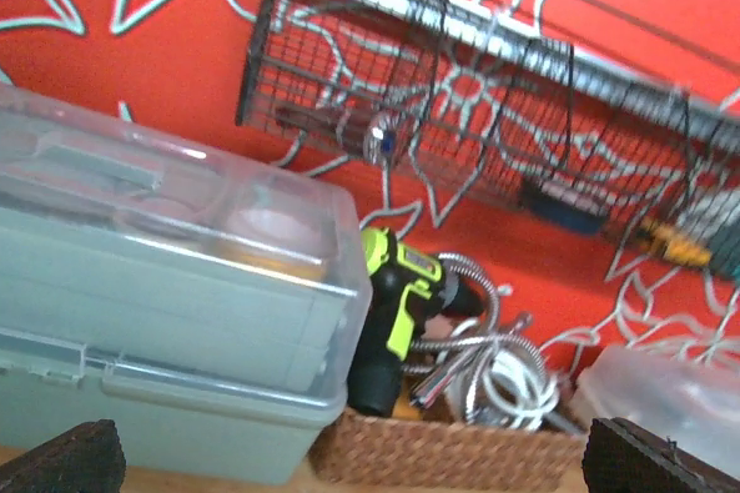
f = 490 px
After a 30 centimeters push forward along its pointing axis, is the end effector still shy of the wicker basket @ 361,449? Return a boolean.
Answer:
false
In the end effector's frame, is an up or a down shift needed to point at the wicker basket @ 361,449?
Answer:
down
